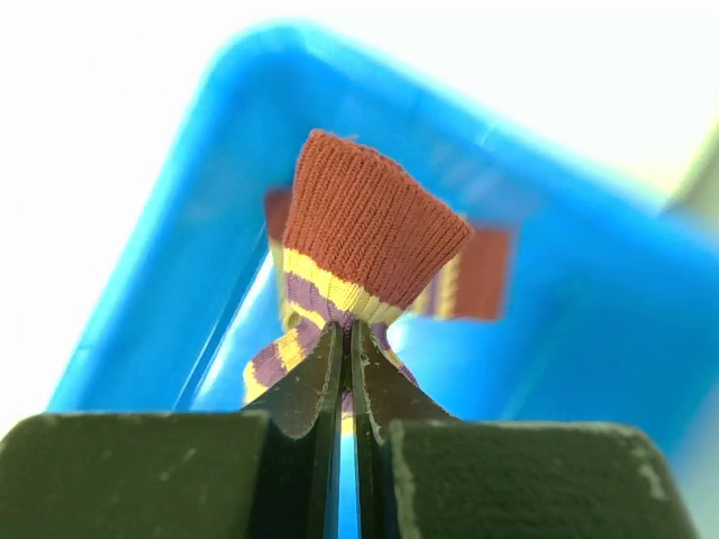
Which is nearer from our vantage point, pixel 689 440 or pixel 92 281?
pixel 689 440

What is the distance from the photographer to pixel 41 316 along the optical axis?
358mm

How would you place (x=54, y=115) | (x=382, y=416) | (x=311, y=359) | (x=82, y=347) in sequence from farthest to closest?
1. (x=54, y=115)
2. (x=82, y=347)
3. (x=311, y=359)
4. (x=382, y=416)

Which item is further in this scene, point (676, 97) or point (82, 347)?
point (676, 97)

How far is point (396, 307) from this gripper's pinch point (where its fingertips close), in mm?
18

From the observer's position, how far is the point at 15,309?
35.7 cm

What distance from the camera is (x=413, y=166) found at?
294 mm

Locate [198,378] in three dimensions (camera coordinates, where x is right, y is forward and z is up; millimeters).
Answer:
(-131, 357, -86)

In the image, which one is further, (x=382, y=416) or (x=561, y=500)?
(x=382, y=416)

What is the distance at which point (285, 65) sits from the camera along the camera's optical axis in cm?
23.7

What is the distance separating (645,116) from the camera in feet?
1.19

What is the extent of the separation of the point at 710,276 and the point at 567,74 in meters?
0.20

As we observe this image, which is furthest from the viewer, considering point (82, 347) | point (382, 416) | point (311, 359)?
point (82, 347)

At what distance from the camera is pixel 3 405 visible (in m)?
0.36

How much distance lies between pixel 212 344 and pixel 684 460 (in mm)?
326

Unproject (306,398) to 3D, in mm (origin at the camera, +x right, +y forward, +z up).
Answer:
(-10, 84, -24)

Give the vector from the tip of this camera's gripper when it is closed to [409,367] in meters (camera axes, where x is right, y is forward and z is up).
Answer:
(0.045, 0.213, -0.057)

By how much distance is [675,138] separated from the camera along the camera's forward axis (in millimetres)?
363

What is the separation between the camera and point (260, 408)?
0.08m

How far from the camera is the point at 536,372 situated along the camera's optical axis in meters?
0.36

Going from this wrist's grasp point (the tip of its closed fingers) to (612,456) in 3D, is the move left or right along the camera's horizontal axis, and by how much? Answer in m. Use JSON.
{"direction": "right", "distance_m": 0.023}

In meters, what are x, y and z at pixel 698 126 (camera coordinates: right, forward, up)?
(0.282, 0.363, 0.123)

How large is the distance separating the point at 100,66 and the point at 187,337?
228mm

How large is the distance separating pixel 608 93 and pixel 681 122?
0.07 metres

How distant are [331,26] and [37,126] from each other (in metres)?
0.25

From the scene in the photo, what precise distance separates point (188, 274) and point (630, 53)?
1.268 ft

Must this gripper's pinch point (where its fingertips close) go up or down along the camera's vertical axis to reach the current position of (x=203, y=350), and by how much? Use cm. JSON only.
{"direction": "down", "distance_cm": 4.2}
